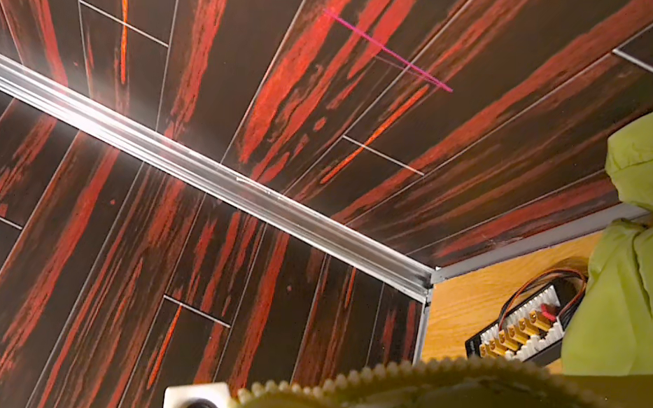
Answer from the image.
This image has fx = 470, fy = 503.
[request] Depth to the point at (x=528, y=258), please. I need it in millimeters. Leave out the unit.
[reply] 649
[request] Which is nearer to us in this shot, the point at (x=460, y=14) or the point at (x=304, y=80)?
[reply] point at (x=460, y=14)
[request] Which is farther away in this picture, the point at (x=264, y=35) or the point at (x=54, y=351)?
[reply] point at (x=54, y=351)
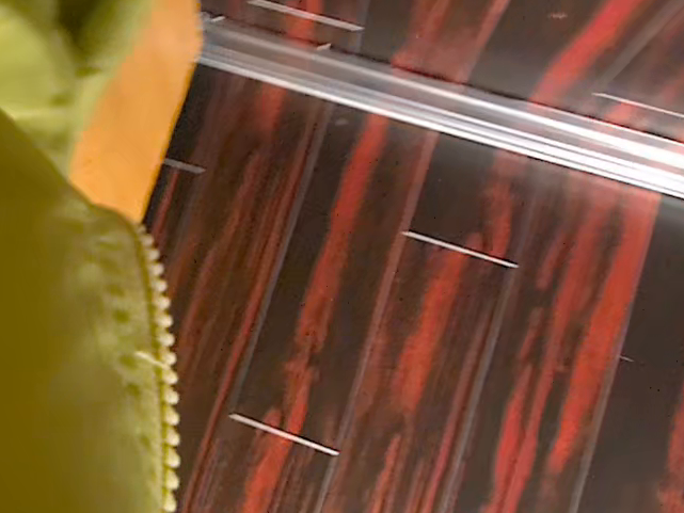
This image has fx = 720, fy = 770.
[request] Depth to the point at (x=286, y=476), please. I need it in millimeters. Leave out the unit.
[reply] 717
